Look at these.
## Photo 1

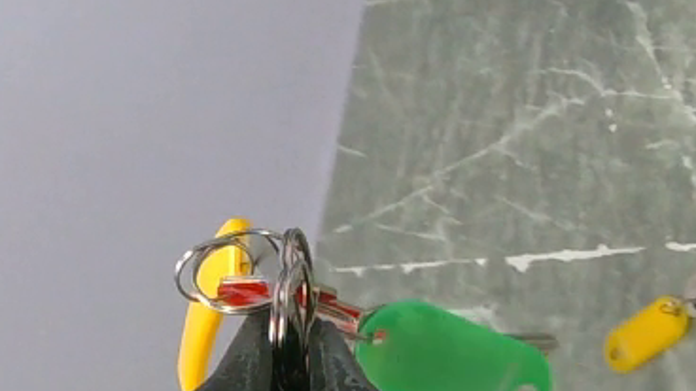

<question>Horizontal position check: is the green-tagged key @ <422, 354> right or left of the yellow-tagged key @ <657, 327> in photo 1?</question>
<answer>left</answer>
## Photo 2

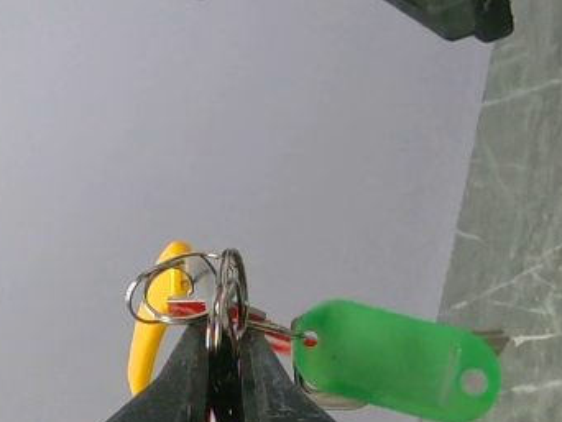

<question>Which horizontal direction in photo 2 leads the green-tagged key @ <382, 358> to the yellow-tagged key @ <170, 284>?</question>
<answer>left</answer>
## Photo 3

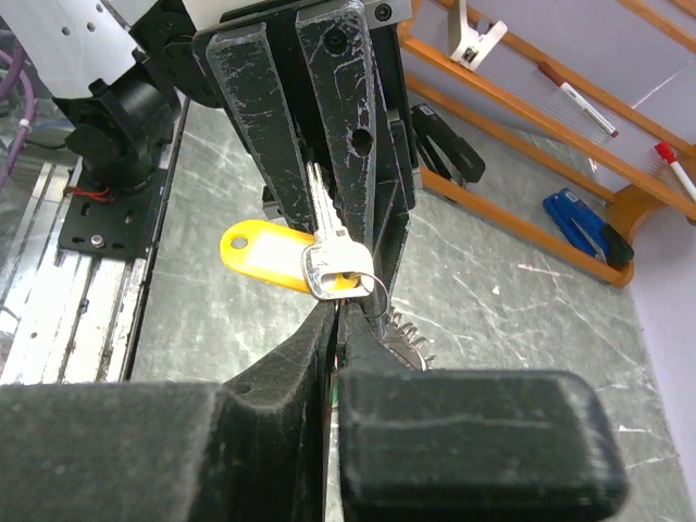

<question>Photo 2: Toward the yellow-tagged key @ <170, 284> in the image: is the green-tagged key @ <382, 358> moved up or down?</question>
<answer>up</answer>
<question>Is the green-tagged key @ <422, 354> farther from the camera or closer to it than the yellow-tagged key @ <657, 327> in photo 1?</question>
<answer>closer</answer>
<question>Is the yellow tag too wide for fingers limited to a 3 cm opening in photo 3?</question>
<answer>no</answer>
